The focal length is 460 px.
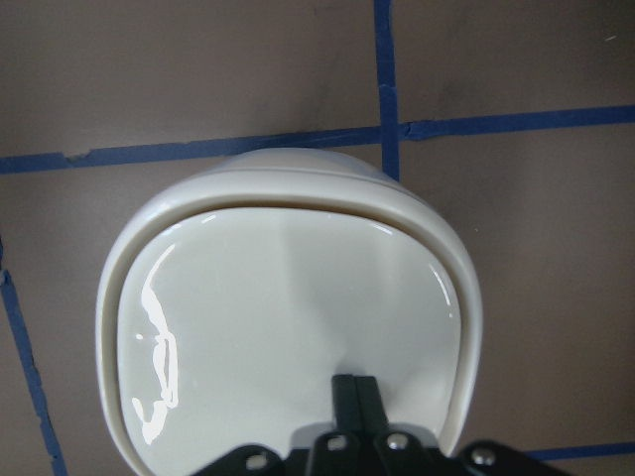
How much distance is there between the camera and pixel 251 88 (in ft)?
0.847

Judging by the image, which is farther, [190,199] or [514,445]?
[514,445]

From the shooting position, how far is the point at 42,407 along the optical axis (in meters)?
0.320

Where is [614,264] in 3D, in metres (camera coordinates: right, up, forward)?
(0.189, -0.017, 0.294)

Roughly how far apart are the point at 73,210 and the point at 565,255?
12.00 inches

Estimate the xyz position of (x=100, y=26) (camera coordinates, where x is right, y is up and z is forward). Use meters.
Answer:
(-0.118, 0.114, 0.247)

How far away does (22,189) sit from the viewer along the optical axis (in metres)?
0.273

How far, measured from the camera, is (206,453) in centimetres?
16.6

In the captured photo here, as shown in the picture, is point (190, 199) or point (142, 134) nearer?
point (190, 199)

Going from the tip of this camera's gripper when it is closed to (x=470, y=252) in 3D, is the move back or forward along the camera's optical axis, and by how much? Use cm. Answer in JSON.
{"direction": "forward", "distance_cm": 13.0}

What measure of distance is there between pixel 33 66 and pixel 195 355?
202 mm

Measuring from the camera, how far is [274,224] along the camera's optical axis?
14.2 centimetres

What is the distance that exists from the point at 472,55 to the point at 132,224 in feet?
0.671

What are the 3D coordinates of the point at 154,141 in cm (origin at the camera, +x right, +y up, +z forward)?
(-9.5, 5.6, 26.6)

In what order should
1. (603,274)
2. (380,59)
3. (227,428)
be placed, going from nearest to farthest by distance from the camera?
1. (227,428)
2. (380,59)
3. (603,274)

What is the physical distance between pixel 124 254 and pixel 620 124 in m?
0.276

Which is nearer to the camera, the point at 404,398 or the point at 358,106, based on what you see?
the point at 404,398

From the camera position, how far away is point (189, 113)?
0.262 metres

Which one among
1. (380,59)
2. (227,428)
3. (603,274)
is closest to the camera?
(227,428)

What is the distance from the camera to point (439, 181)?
27.6 centimetres

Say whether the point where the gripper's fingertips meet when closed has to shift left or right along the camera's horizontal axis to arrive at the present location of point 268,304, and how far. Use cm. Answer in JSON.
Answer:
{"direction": "left", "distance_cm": 2.8}

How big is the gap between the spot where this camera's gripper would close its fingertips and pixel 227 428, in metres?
0.045

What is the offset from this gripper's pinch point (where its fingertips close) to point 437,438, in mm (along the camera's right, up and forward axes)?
(30, -14, 5)

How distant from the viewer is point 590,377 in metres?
0.319

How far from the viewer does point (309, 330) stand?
152mm

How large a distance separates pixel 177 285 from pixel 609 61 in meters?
0.261

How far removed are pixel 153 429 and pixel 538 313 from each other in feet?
0.813
